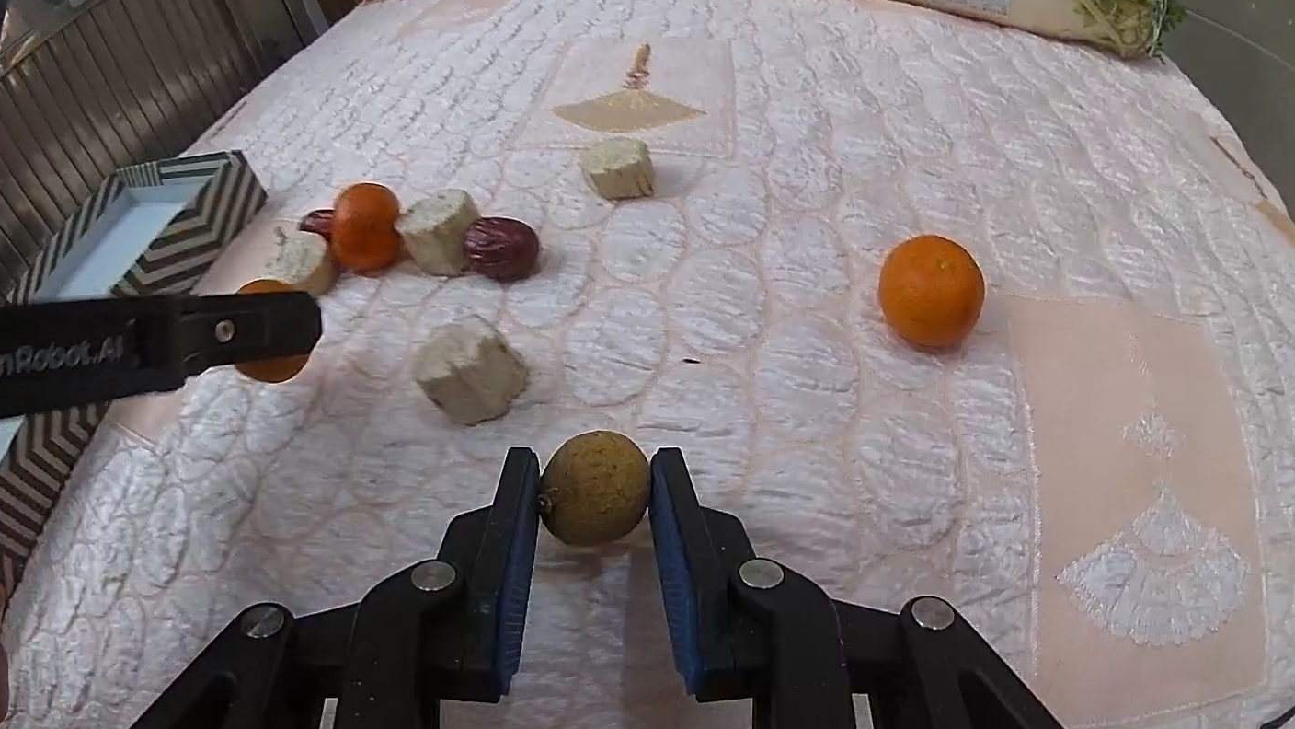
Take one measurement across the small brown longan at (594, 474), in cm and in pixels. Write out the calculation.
Real span ≈ 2.4 cm
Edges: (594, 431), (594, 546)
Span in pixels = 546 − 431 = 115 px
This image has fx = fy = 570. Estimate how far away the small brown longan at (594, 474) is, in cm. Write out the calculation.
Distance = focal length × real span / span in pixels = 570 × 2.4 / 115 = 11.9 cm
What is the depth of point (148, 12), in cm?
43.7
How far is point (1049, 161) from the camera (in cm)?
18.0
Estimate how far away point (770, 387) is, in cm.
14.7
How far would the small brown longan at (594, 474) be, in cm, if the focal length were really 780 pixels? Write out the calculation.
Distance = focal length × real span / span in pixels = 780 × 2.4 / 115 = 16.3 cm
